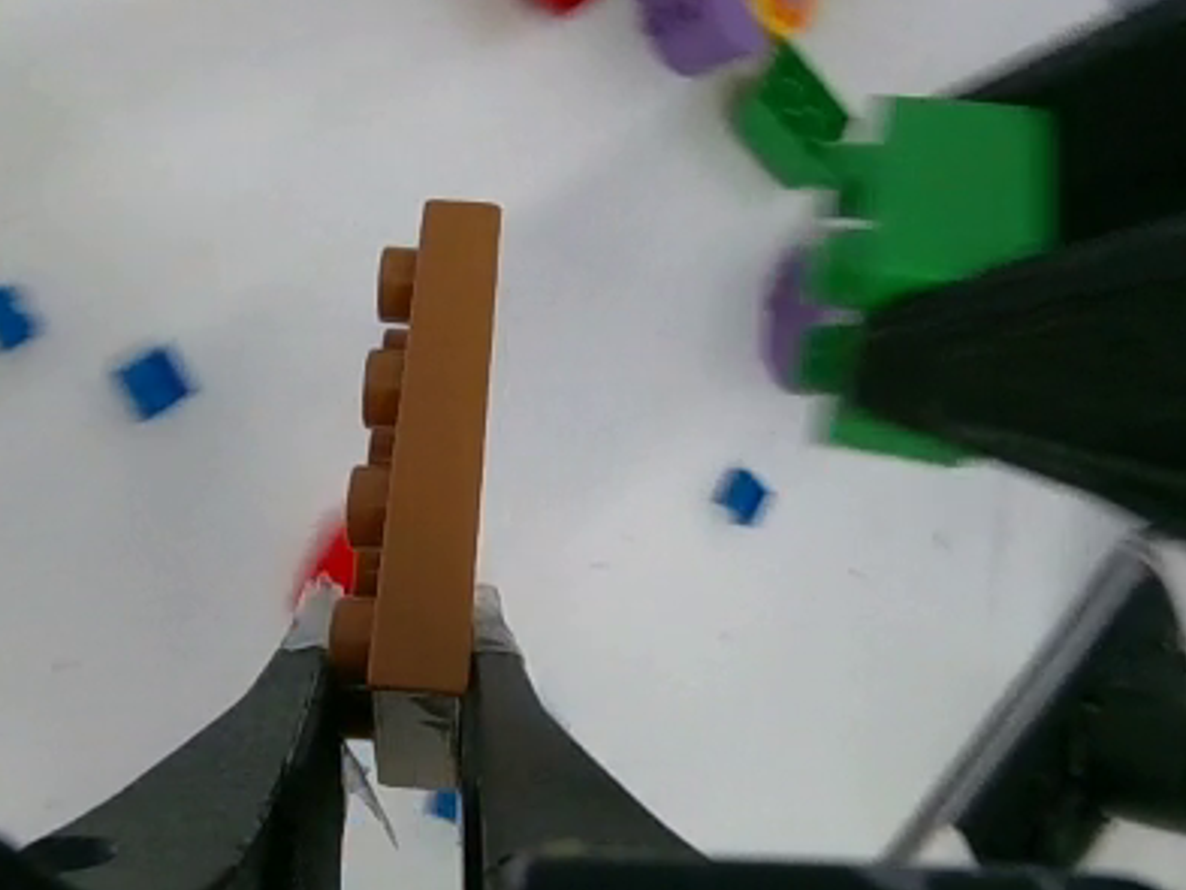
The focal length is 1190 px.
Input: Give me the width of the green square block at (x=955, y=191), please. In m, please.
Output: About 0.023 m
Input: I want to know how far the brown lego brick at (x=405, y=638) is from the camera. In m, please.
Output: About 0.120 m
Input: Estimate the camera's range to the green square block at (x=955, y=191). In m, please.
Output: About 0.133 m
